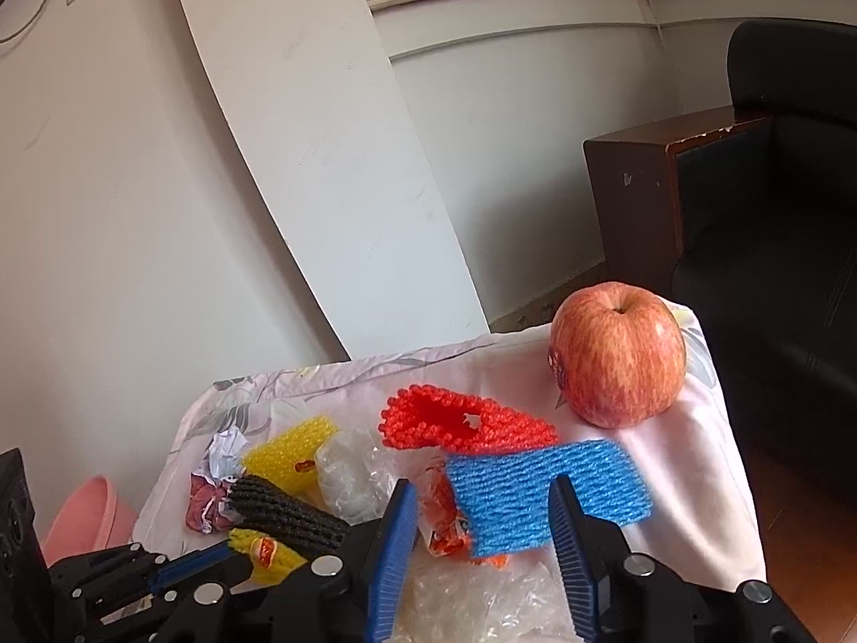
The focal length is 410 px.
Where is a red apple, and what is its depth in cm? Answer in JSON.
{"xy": [617, 364], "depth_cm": 19.4}
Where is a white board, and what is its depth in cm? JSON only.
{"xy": [321, 144], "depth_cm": 51.9}
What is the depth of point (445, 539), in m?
0.183
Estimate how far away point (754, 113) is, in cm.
61.2
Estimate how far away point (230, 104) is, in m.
0.415
